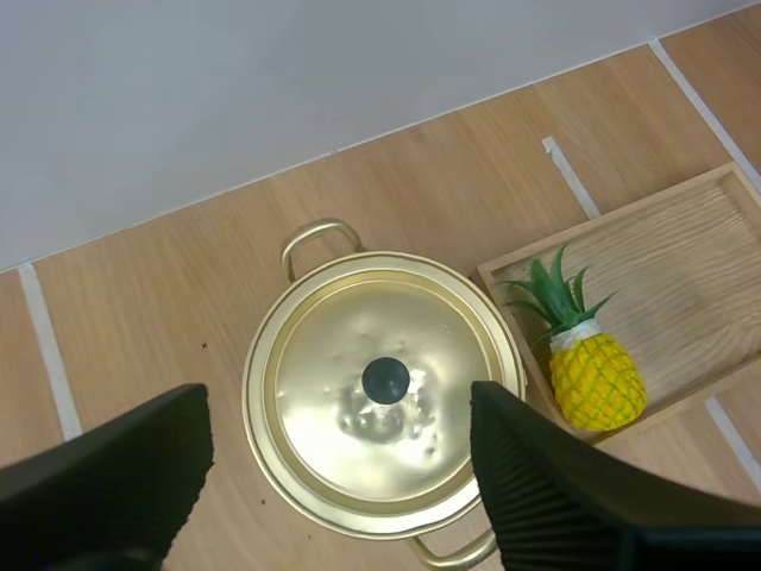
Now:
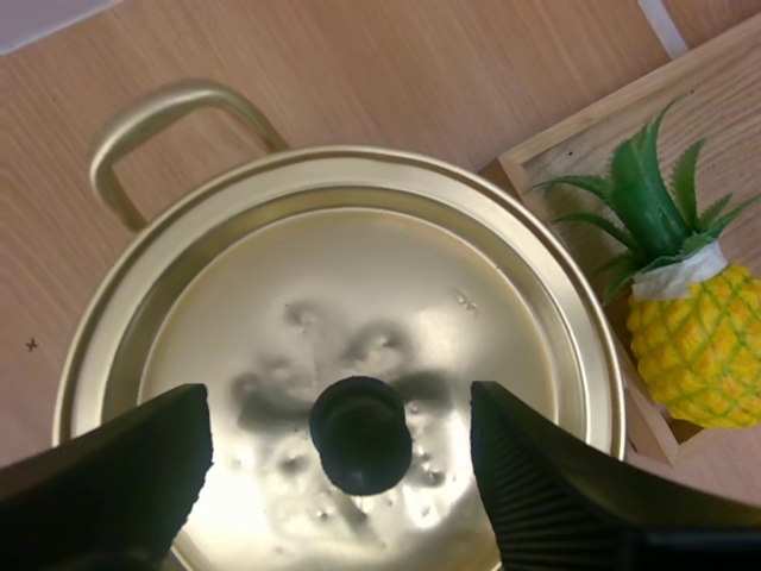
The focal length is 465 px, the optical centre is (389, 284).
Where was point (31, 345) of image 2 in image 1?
[204, 345]
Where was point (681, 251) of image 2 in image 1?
[572, 323]
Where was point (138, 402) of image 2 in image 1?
[279, 362]
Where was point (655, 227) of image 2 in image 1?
[557, 309]
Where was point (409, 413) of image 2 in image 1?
[411, 381]
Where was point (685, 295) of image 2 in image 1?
[572, 346]
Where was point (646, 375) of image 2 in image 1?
[558, 399]
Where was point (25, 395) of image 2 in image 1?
[196, 373]
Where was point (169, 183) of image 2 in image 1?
[292, 266]
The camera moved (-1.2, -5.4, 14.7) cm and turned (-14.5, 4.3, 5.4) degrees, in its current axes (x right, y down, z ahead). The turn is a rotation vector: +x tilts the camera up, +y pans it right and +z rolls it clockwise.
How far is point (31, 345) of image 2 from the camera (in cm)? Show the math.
Same point in image 1: (204, 345)
Lens distortion: small
Without the rotation = (204, 345) rotated by (14.5, -4.3, -5.4) degrees = (165, 246)
Shift in x = 165 - 31 = 134 px
Pixels from centre = 165 - 389 = -224 px
Depth = (focal length * move right - pixels from centre * move ahead) / shift = (465 * (-1.2) - (-224) * 14.7) / 134 = (-558 - (-3292.8)) / 134 = 2734.8 / 134 = 20.4 cm
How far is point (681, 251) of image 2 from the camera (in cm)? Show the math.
Same point in image 1: (572, 323)
Lens distortion: small
Without the rotation = (572, 323) rotated by (14.5, -4.3, -5.4) degrees = (532, 189)
Shift in x = 532 - 681 = -149 px
Pixels from centre = 532 - 389 = 143 px
Depth = (focal length * move right - pixels from centre * move ahead) / shift = (465 * (-1.2) - 143 * 14.7) / (-149) = (-558 - 2102.1) / (-149) = -2660.1 / (-149) = 17.9 cm
